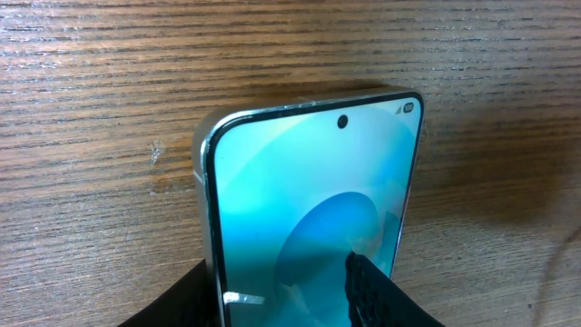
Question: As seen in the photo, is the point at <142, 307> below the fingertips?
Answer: yes

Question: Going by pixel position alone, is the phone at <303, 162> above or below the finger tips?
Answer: above

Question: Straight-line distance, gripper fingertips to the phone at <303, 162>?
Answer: about 3.9 centimetres

